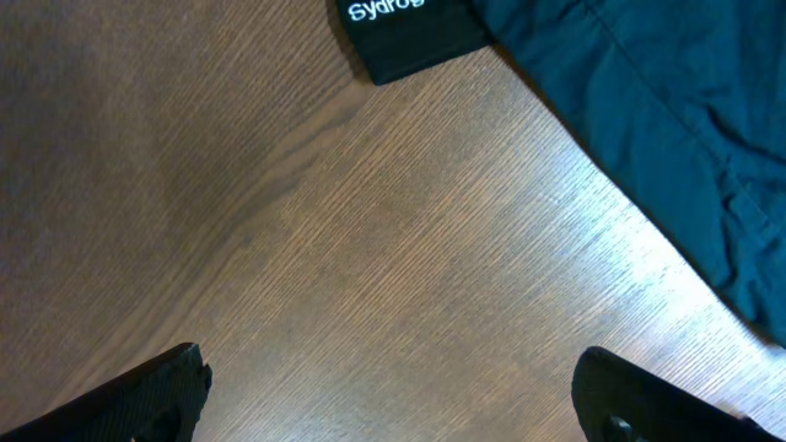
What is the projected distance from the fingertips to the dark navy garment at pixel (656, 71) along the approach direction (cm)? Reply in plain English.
That'd be 15.6 centimetres.
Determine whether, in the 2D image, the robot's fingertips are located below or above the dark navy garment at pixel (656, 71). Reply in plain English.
In the 2D image, the robot's fingertips are below the dark navy garment at pixel (656, 71).
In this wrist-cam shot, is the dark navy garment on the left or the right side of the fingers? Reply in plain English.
Looks like right.
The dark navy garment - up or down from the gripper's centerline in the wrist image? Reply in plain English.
Needs to go up.
